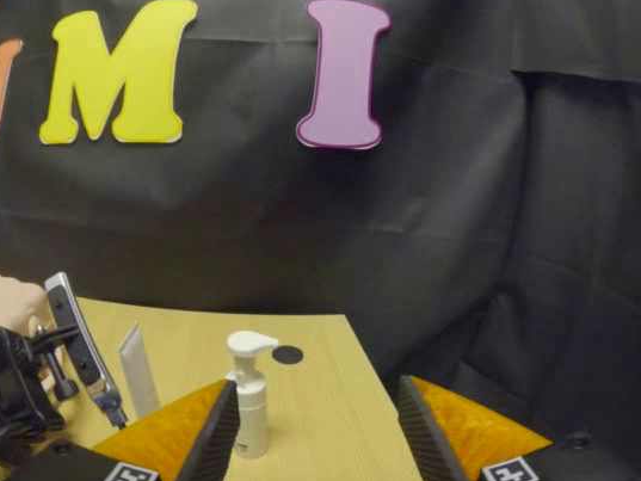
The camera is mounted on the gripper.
The distance between the camera and the pump bottle near (250,401) comes out to 0.387 m.
The surface at (442,358) appears at a camera distance of 0.985 m.
Seen from the camera, the surface at (61,259) lies at a depth of 0.740 m.
The z-distance from the camera to the surface at (299,369) is 0.646 m.
